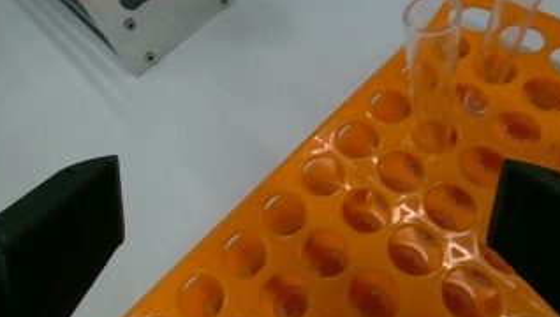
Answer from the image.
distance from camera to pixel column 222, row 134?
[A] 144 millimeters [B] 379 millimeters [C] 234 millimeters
C

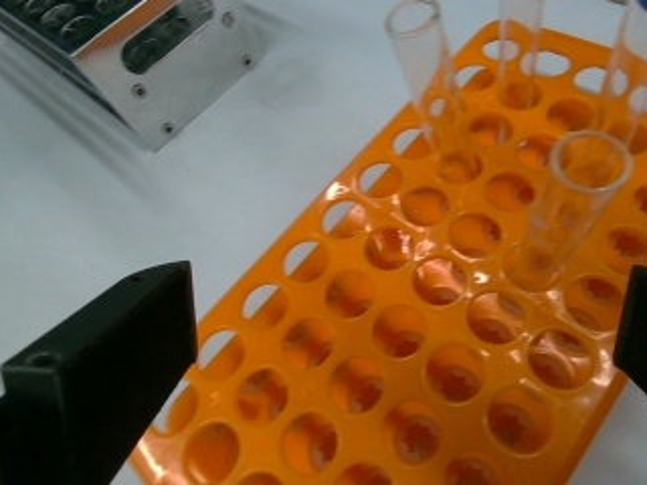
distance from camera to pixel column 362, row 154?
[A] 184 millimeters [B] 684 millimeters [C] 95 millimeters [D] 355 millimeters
A

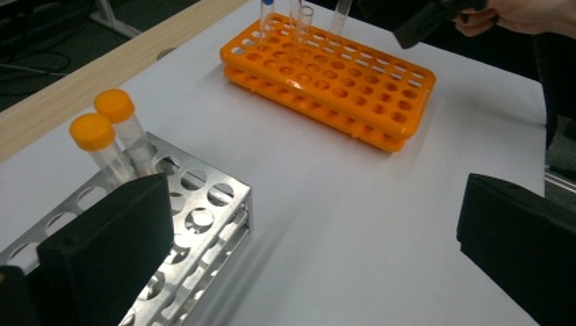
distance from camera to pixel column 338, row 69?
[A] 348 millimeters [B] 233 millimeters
A

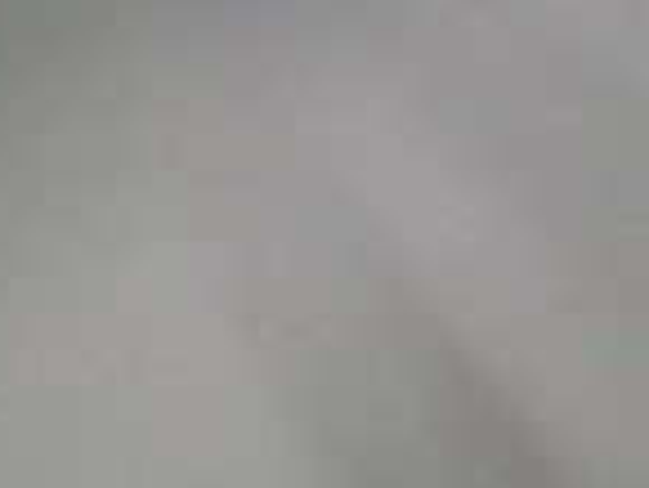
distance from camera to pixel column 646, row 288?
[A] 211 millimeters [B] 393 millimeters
A

